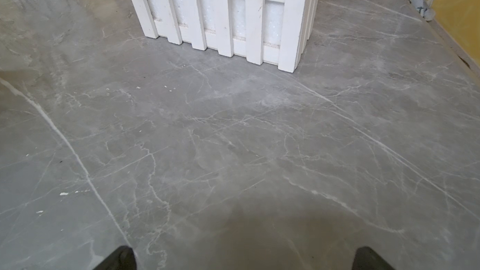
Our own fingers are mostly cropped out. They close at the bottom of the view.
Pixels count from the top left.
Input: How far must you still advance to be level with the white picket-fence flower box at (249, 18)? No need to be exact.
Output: 19 cm
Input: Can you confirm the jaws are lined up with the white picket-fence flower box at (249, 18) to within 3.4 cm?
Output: No
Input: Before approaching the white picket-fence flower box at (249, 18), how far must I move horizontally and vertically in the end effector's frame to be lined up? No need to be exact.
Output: Right: 1 cm; up: 7 cm
